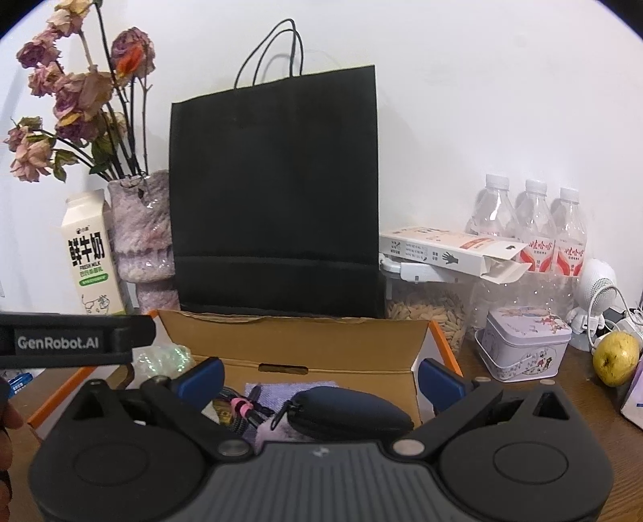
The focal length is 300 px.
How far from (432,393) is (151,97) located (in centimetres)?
57.6

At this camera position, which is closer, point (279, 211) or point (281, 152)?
point (281, 152)

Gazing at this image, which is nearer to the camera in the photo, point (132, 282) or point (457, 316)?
point (457, 316)

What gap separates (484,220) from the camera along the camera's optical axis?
0.34 metres

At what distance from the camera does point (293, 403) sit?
5.83 inches

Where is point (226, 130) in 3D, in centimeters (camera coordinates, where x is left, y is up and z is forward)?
(10.6, 17.6, 28.4)

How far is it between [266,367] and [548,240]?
0.40 metres

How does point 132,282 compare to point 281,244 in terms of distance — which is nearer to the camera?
point 281,244

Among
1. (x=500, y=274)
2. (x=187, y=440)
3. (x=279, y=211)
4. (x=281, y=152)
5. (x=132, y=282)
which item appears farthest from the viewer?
(x=132, y=282)

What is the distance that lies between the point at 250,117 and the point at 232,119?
0.075 feet

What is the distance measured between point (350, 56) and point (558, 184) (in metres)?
0.35

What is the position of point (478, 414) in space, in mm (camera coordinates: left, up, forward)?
(-42, -34, 67)

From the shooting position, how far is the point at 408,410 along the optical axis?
0.27 metres

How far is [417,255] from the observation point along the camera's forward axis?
29.3cm

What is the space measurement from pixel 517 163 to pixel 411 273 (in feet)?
0.79

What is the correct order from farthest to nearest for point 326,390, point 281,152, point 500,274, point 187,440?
point 281,152
point 500,274
point 326,390
point 187,440

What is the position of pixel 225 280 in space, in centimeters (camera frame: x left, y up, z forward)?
(11.5, 1.1, 34.4)

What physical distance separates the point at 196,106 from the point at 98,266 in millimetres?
262

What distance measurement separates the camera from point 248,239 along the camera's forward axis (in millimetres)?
322

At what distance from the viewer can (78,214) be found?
314 millimetres

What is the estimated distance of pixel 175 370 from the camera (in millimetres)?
269

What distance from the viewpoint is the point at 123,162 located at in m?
0.32

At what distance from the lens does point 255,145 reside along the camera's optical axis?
0.28 m
